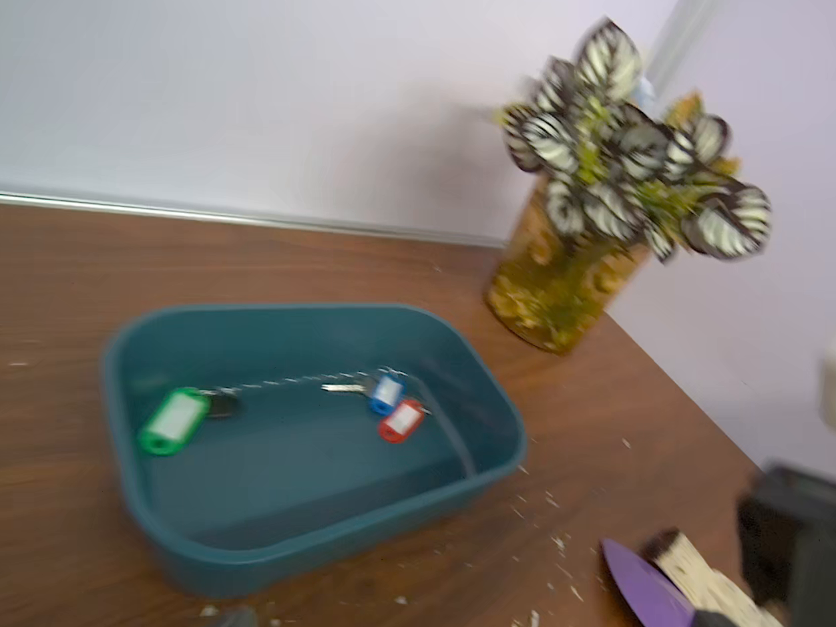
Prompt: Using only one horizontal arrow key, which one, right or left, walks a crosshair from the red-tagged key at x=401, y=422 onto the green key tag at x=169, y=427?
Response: left

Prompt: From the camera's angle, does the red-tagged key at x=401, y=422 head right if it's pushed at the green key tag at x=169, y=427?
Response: no

